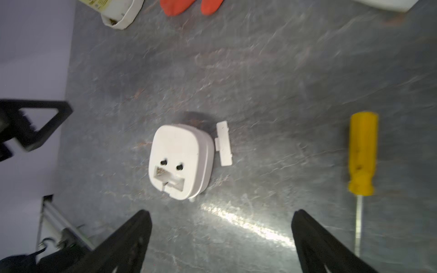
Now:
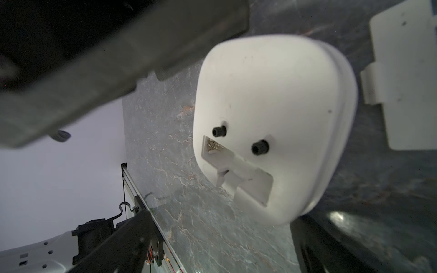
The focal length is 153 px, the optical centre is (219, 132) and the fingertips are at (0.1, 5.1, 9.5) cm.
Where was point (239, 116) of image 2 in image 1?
[172, 155]
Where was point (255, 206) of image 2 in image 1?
[178, 193]
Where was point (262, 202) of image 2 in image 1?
[179, 188]
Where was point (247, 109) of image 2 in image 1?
[175, 151]
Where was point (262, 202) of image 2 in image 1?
[181, 190]
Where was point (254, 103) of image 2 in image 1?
[177, 149]
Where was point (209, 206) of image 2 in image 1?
[152, 210]
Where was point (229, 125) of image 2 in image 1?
[168, 159]
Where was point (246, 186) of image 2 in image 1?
[175, 186]
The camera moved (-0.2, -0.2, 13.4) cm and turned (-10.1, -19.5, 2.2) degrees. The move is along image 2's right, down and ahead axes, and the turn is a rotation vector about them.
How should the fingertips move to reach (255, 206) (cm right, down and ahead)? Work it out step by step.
Same point in image 1: (178, 193)
Lens distortion: small, but non-square pixels can throw off triangulation
Depth ~ 8.2 cm
Right of the camera ~ 1.9 cm
Down from the camera ~ 3.6 cm
From the fingertips = (right, down, depth) - fingertips = (1.9, 3.6, 8.2) - (0.1, 5.1, 9.5) = (1.8, -1.5, -1.3) cm
Between the fingers? no
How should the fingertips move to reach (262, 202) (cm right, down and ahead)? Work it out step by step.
Same point in image 1: (179, 188)
Lens distortion: small, but non-square pixels can throw off triangulation
Depth ~ 7.9 cm
Right of the camera ~ 2.2 cm
Down from the camera ~ 3.4 cm
From the fingertips = (right, down, depth) - fingertips = (2.2, 3.4, 7.9) - (0.1, 5.1, 9.5) = (2.1, -1.7, -1.6) cm
Between the fingers? no
